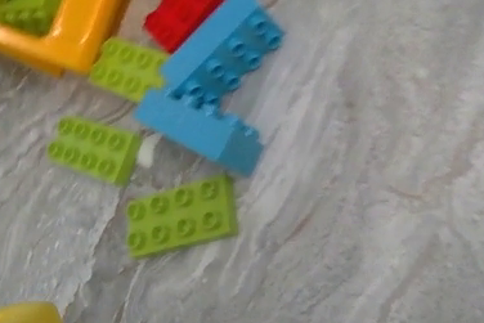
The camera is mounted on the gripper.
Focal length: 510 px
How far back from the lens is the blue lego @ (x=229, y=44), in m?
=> Looks like 0.261 m.
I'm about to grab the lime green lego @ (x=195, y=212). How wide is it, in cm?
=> Probably around 3.0 cm.
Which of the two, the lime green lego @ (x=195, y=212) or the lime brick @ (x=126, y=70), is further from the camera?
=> My answer is the lime brick.
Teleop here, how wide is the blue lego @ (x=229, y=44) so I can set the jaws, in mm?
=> Roughly 36 mm.
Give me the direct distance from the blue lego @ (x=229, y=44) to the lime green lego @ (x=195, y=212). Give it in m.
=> It comes to 0.089 m.
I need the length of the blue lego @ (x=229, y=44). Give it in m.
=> It comes to about 0.064 m.
